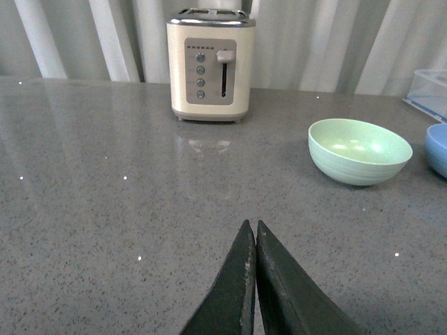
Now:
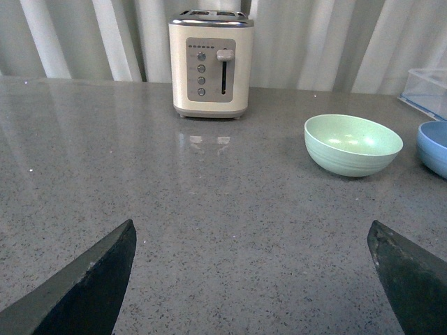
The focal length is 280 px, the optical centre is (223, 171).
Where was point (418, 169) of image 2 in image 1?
[426, 175]
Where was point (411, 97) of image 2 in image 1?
[417, 99]
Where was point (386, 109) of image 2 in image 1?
[391, 111]
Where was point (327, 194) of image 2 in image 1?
[333, 204]
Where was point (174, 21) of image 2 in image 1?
[172, 20]
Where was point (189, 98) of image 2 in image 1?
[188, 101]
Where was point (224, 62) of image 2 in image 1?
[224, 64]
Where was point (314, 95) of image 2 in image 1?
[317, 97]
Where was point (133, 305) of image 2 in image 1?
[126, 331]
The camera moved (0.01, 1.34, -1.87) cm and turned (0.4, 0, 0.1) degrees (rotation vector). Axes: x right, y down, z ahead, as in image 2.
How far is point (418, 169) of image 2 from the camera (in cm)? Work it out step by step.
Same point in image 1: (426, 175)
Lens distortion: small
Corrected for the turn = (426, 175) rotated by (-0.4, 0, -0.1) degrees = (426, 177)
Shift in x = 426 − 418 = 8 px, too small to triangulate
Depth by eye ≈ 44.4 cm
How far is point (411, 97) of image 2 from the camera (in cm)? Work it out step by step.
Same point in image 1: (417, 99)
Lens distortion: small
Corrected for the turn = (417, 99) rotated by (-0.4, 0, -0.1) degrees = (417, 101)
Shift in x = 417 − 411 = 6 px, too small to triangulate
Depth by eye ≈ 71.2 cm
